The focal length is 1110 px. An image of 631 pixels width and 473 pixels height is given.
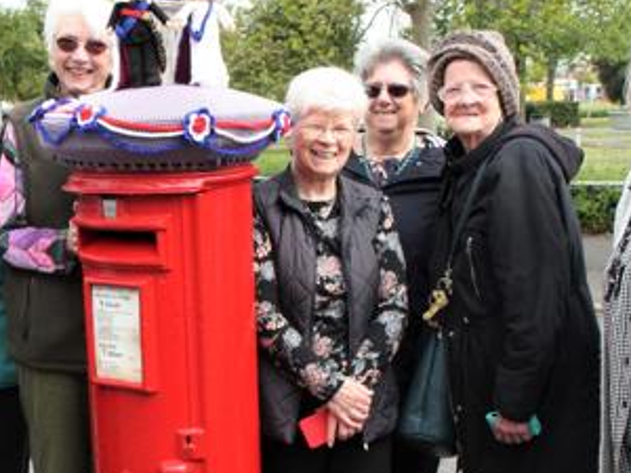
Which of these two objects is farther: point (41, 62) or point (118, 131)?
point (41, 62)

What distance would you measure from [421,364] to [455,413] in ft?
0.65

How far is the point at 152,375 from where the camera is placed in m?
2.71

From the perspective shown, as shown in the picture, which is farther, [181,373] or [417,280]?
[417,280]

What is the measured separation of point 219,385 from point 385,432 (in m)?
0.58

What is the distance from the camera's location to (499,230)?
2921mm

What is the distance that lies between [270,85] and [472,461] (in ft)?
64.7

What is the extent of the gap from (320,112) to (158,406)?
0.88 metres

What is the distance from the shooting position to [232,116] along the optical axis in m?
2.64

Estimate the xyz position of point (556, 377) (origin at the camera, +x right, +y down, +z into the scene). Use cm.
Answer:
(62, 37, 296)

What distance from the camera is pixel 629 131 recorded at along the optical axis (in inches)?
1206

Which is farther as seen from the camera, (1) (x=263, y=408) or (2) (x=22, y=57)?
(2) (x=22, y=57)

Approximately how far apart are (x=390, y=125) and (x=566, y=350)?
0.96 m

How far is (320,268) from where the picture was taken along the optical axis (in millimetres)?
3013

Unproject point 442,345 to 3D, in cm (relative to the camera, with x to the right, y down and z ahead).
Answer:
(36, 31, 319)

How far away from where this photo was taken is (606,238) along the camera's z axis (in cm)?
1236

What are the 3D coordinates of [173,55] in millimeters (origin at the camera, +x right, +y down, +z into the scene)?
(-372, -474, 2896)

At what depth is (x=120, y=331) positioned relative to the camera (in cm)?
272

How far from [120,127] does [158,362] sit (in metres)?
0.59

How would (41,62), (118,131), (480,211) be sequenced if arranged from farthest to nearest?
(41,62) → (480,211) → (118,131)

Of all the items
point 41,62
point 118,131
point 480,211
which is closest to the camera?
point 118,131

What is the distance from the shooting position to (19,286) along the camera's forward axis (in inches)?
125

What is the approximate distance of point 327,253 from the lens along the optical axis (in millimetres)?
3023
